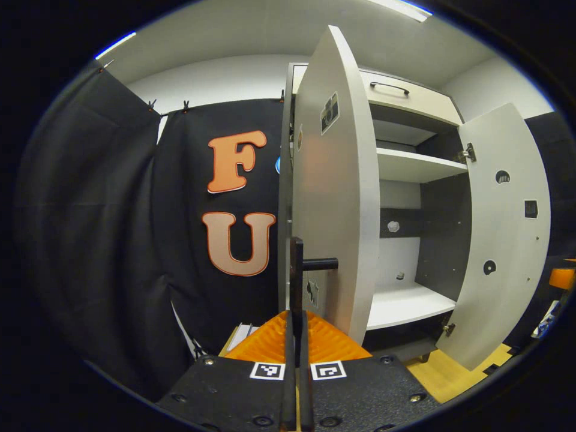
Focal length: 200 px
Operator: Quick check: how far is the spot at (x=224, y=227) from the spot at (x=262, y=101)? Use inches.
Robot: 25.6
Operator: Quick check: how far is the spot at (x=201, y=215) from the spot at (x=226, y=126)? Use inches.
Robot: 16.9
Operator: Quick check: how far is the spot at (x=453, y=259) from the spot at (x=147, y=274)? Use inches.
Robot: 43.3
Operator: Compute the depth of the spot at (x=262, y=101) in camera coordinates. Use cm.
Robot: 72.7
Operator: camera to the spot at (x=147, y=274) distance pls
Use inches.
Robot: 25.2
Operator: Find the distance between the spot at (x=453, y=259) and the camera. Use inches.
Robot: 13.5
